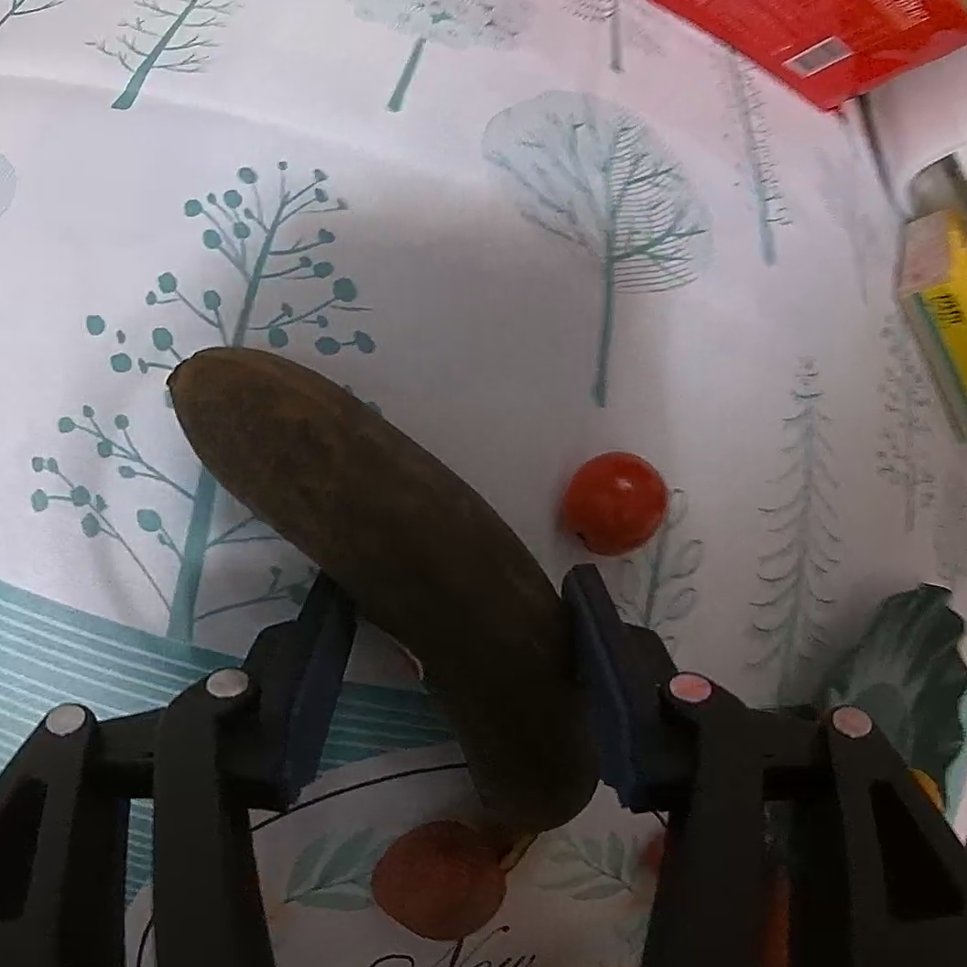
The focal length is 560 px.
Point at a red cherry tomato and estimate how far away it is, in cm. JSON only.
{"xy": [614, 505], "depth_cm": 13.5}
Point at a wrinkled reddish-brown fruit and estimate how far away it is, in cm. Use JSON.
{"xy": [441, 881], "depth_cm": 10.2}
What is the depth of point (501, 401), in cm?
15.2
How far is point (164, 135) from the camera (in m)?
0.129
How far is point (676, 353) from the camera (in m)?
0.178
